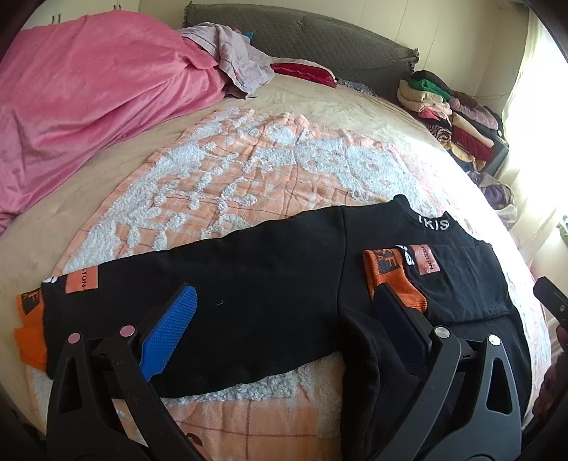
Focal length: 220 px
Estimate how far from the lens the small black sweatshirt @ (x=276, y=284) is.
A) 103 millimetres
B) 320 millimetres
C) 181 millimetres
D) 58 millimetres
C
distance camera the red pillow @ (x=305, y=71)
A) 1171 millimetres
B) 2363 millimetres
A
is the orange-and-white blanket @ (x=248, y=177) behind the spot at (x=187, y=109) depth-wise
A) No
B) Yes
A
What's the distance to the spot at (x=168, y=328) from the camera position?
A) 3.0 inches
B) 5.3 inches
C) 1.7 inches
A
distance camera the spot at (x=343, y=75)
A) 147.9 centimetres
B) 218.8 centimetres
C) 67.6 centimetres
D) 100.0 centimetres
A
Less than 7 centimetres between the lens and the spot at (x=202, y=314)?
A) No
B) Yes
A
